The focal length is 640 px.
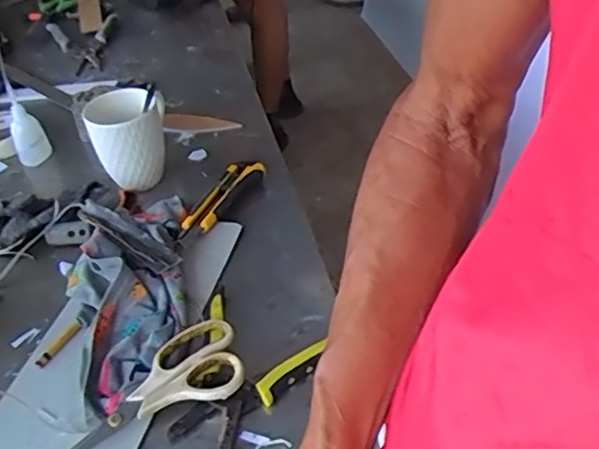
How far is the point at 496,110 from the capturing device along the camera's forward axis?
39.0 cm

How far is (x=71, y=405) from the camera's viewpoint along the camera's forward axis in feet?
1.737

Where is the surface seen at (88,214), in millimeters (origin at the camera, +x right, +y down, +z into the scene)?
(-224, -10, 671)

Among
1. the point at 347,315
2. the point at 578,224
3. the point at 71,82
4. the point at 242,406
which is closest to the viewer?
the point at 578,224

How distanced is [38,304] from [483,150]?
463 mm

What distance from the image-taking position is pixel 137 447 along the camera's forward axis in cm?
49.7

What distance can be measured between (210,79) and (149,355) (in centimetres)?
53.9

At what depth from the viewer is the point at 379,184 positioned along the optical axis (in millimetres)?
400

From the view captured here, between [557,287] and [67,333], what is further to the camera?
[67,333]

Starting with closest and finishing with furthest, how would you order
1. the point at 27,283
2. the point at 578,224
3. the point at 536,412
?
the point at 578,224 < the point at 536,412 < the point at 27,283

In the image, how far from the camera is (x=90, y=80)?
1.009m

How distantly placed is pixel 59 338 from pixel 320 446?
0.332m

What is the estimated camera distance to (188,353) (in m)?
0.553

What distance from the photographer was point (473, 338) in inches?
10.56

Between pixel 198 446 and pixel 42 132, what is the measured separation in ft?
1.666

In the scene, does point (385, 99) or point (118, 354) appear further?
point (385, 99)

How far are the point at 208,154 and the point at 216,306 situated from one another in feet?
0.926

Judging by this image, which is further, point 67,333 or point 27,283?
point 27,283

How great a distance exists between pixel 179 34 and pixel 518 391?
1013mm

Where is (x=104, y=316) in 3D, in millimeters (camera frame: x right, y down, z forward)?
(-176, 83, 571)

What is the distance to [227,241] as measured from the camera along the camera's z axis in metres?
0.673

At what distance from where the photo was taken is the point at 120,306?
579 mm

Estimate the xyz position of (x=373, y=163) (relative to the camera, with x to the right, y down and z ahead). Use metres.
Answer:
(0.047, -0.039, 0.408)
